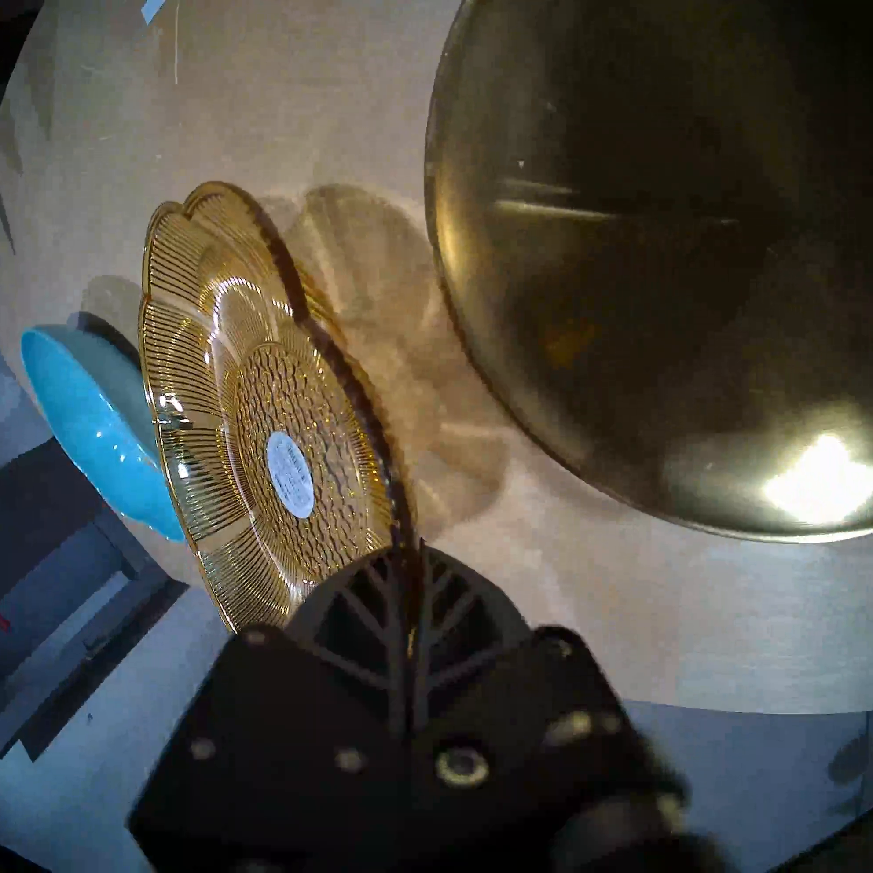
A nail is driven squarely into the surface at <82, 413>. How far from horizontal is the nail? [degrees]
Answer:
41
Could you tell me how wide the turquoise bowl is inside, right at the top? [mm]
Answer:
205
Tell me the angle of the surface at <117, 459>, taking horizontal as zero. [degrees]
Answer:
48
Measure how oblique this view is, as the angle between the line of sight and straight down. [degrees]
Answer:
45
